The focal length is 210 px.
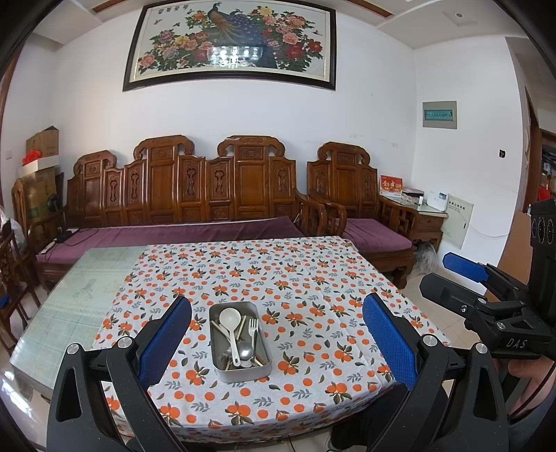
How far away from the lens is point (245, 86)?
1368 millimetres

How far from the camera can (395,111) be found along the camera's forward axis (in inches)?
65.19

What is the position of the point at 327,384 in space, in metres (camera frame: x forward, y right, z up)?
(0.370, 0.107, -0.315)

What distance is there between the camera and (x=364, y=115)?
5.347 ft

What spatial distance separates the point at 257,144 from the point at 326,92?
0.780 meters

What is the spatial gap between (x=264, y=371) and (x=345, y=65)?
2.198 metres

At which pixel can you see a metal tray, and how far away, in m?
(243, 371), 0.353 m

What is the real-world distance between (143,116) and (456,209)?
2790 millimetres

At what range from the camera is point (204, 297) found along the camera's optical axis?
61.9cm

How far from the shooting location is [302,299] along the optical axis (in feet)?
2.109

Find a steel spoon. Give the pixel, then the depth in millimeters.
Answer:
(245, 354), 425 millimeters

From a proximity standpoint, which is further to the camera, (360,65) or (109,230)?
(360,65)

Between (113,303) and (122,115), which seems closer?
(113,303)

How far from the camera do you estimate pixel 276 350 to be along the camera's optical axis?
1.501 ft

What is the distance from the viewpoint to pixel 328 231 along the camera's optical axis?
1347mm

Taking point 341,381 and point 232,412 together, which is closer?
point 232,412

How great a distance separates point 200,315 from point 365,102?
6.782 feet

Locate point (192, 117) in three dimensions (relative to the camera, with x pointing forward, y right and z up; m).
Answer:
(1.380, -0.661, 0.926)

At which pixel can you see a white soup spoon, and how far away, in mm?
(229, 324), 493 mm

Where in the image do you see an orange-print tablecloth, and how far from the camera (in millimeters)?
[312,312], 587 millimeters

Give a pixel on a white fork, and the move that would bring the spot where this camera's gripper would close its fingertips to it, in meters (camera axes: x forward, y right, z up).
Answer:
[252,330], offset (0.373, -0.063, -0.202)

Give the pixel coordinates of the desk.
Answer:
(80,295)

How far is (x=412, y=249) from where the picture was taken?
4.453 feet
